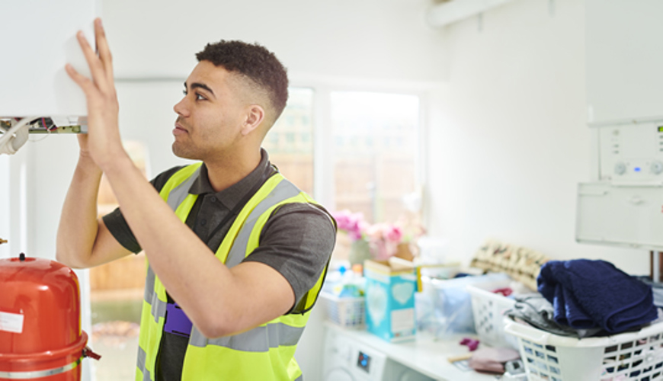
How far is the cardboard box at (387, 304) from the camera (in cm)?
220.1
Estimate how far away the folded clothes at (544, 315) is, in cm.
159.4
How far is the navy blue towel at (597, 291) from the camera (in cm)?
150.7
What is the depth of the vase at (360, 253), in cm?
271.5
